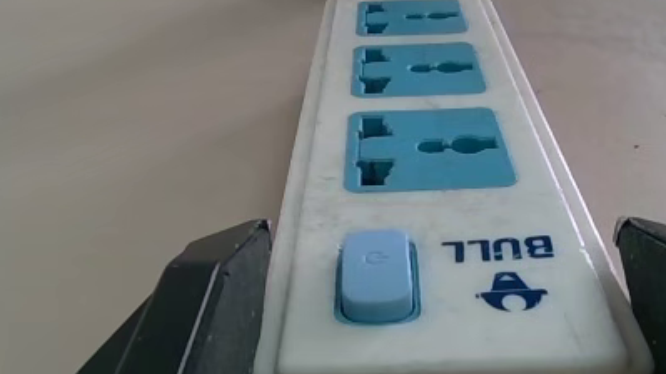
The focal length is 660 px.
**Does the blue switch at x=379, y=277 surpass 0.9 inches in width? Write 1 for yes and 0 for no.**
0

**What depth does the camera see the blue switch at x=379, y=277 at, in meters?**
The blue switch at x=379, y=277 sits about 0.098 meters away.

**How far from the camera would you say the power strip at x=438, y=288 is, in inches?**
Depth: 4.0 inches.

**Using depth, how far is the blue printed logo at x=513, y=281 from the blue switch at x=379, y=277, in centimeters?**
Roughly 2.1 centimeters.

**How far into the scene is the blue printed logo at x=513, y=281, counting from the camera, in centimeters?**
It's roughly 10.2 centimeters from the lens.

